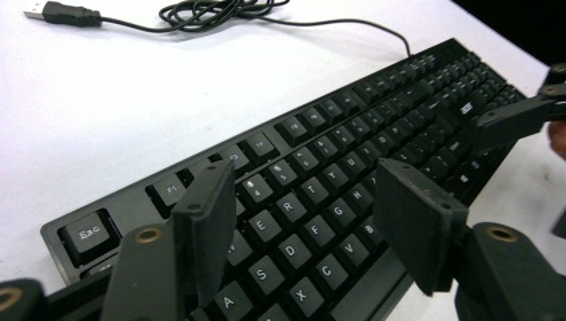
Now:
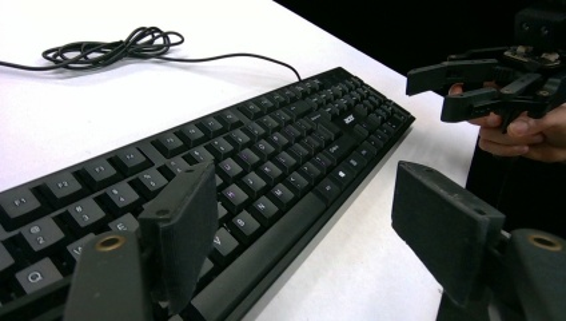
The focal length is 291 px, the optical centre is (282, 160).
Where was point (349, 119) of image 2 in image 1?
[466, 109]
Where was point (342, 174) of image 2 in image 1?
[464, 179]
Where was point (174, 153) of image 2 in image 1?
[297, 141]
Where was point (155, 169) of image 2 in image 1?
[283, 160]
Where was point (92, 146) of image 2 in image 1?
[212, 122]
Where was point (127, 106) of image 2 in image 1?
[239, 76]
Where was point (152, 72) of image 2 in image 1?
[258, 37]
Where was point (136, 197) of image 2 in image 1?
[271, 192]
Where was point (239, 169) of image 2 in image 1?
[363, 165]
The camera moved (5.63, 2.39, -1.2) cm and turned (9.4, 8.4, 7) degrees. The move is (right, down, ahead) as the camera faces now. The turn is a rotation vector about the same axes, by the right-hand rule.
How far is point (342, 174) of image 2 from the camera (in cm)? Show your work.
Match in image 1: (464, 179)
Lens distortion: small
Corrected for the turn = (464, 179) rotated by (-9.4, -8.4, -7) degrees = (416, 206)
Shift in x = 416 - 342 = 74 px
Pixels from centre = 416 - 282 = 134 px
Depth = (focal length · move right - pixels from centre · move ahead) / shift = (291 · 5.63 - 134 · (-1.2)) / 74 = (1638.33 - (-160.8)) / 74 = 1799.13 / 74 = 24.3 cm
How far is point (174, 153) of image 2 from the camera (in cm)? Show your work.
Match in image 1: (297, 141)
Lens distortion: small
Corrected for the turn = (297, 141) rotated by (-9.4, -8.4, -7) degrees = (255, 190)
Shift in x = 255 - 174 = 81 px
Pixels from centre = 255 - 282 = -27 px
Depth = (focal length · move right - pixels from centre · move ahead) / shift = (291 · 5.63 - (-27) · (-1.2)) / 81 = (1638.33 - 32.4) / 81 = 1605.93 / 81 = 19.8 cm
